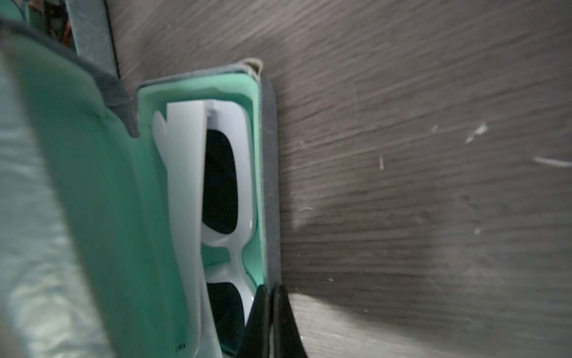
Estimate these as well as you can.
**Question:** dist the surface at <324, 135> to the surface at <447, 333>?
**Answer:** Approx. 8.1 centimeters

**Question:** Based on this photo, what's the distance between the surface at <379, 230> and the surface at <342, 273>?
**Answer:** Approx. 2.5 centimeters

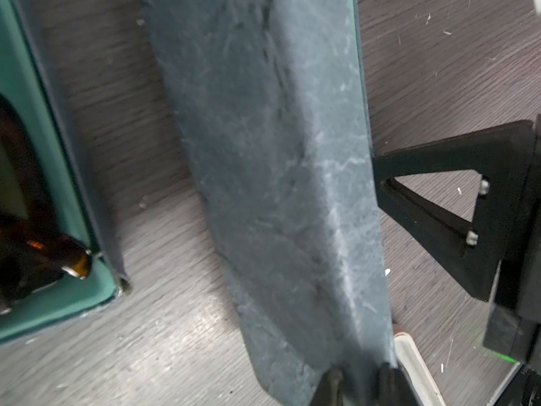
**Question:** dist the surface at <394, 28> to the surface at <229, 353>?
**Answer:** Approx. 17.5 centimeters

**Question:** Based on this photo, what's the distance between the surface at <4, 215> and the surface at <400, 97>?
**Answer:** Approx. 16.7 centimeters

